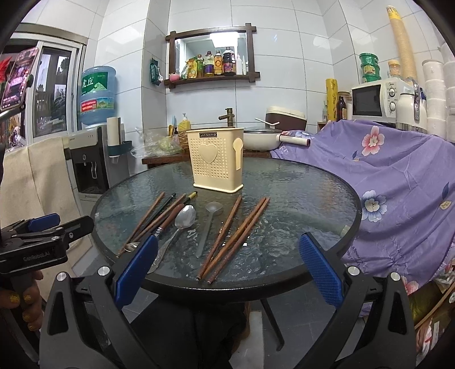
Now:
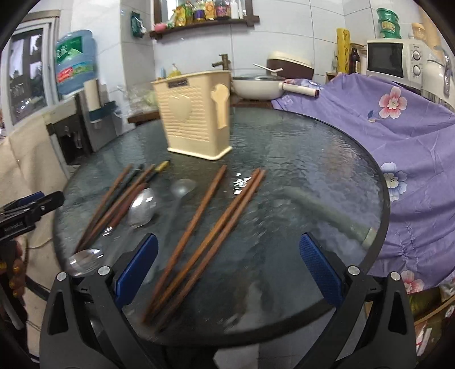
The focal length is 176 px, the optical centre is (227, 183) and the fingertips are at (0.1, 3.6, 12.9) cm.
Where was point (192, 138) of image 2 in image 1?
[214, 177]
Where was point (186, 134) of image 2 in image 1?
[210, 173]
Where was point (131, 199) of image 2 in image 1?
[175, 212]
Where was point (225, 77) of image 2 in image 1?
[241, 133]
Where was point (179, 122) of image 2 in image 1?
[205, 164]
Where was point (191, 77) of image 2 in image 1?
[219, 131]
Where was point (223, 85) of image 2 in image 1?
[240, 138]
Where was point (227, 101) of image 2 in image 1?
[241, 150]
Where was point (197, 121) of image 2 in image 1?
[220, 164]
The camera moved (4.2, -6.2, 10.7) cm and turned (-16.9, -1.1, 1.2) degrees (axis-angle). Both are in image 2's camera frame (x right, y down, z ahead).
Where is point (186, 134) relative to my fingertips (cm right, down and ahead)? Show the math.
Match in image 1: (210, 173)
Lens distortion: too large to triangulate
Estimated depth: about 31.8 cm
Right of the camera: about -7.8 cm
Down from the camera: about -9.2 cm
From the fingertips = (right, down, depth) - fingertips = (-7.8, -9.2, 31.8) - (0.1, 3.6, 12.9) = (-7.9, -12.8, 18.9) cm
If I closed now, would that point be between the fingertips? no
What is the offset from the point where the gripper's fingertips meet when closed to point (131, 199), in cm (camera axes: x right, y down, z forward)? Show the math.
Match in image 1: (175, 212)
Lens distortion: too large to triangulate
Estimated depth: about 22.1 cm
Right of the camera: about -13.5 cm
Down from the camera: about 2.2 cm
From the fingertips = (right, down, depth) - fingertips = (-13.5, 2.2, 22.1) - (0.1, 3.6, 12.9) = (-13.6, -1.4, 9.2) cm
If I closed now, would that point be between the fingertips? no
